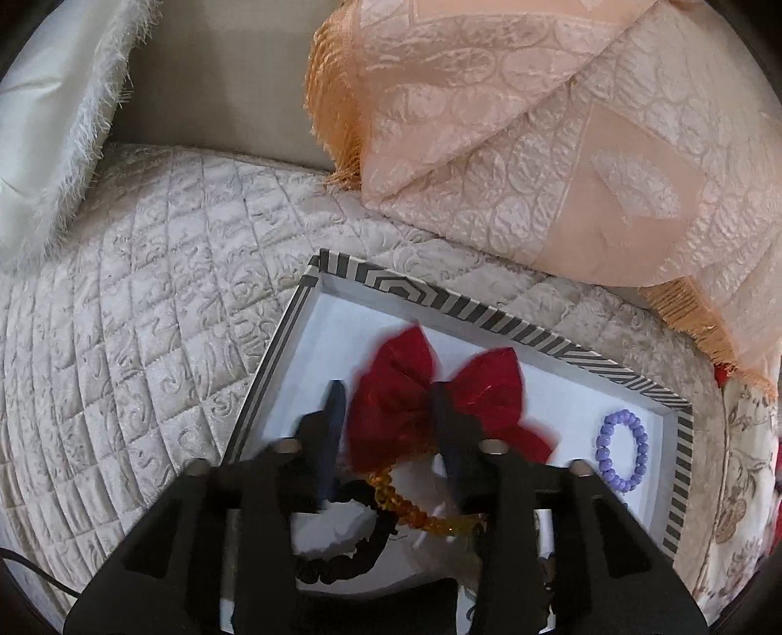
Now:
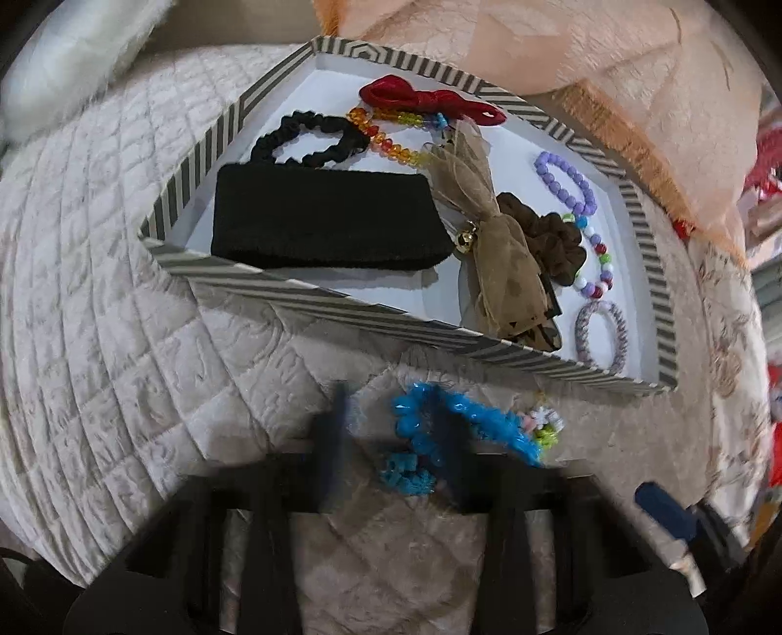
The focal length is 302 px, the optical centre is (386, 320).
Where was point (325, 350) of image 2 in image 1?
out of view
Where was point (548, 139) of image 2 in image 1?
[625, 391]
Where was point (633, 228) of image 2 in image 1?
[673, 480]
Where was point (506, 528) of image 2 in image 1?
on the gripper
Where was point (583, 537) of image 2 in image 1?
on the gripper
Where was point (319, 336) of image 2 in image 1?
out of view
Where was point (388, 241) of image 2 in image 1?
out of view
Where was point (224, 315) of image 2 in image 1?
out of view
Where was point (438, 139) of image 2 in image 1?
hidden
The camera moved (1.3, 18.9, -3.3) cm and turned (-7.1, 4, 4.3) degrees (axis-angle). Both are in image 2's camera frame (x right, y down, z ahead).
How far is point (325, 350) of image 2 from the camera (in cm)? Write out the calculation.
Same point in image 1: out of view, so can't triangulate
Depth ≈ 13.0 cm
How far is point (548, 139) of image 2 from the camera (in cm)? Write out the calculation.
Same point in image 1: (625, 391)
Lens distortion: too large to triangulate
Depth ≈ 21.8 cm
